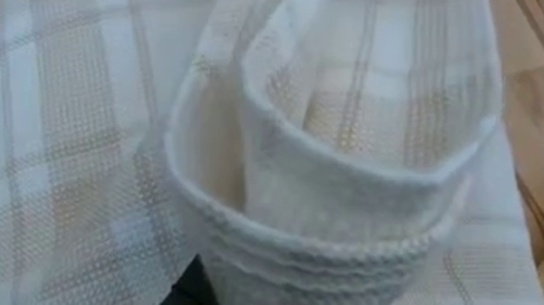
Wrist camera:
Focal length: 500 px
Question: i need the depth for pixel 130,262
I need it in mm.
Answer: Estimated at 110 mm.

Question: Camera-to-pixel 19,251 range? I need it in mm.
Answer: Roughly 117 mm.

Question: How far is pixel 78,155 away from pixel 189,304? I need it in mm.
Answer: Somewhere around 70 mm.

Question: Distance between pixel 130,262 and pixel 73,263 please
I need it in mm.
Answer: Looks like 14 mm.

